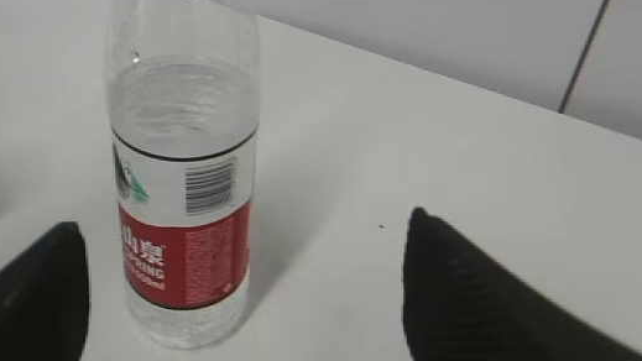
Guess how far the bottle is from the lens. Answer in centimetres. Digits only.
22.4
Does aligning the hand with the bottle involve moving right?
no
